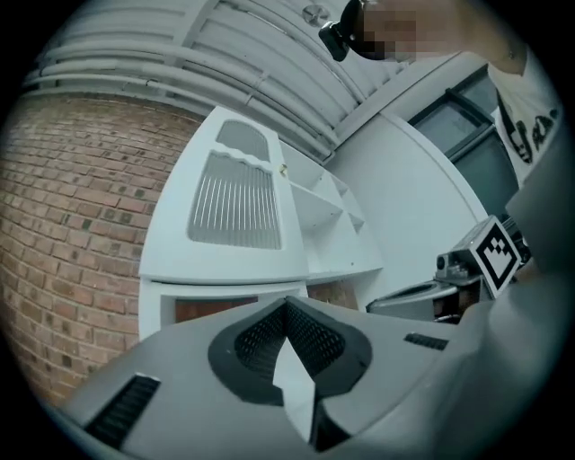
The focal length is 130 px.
excess range of the spot at pixel (393,123) relative to the door at pixel (236,202) - 26.7 inches
depth order the spot at pixel (351,169) vs the spot at pixel (199,185) - farther - the spot at pixel (351,169)
depth reading for the spot at pixel (269,168) - 15.3 inches
the spot at pixel (314,179) z distance from camera - 34.0 inches
spatial distance the spot at pixel (284,234) to the door at pixel (236,202) - 4.9 inches
distance the spot at pixel (314,179) to the spot at pixel (199,185) - 30.0 inches
farther of the spot at pixel (284,234) and the spot at pixel (317,225) - the spot at pixel (317,225)
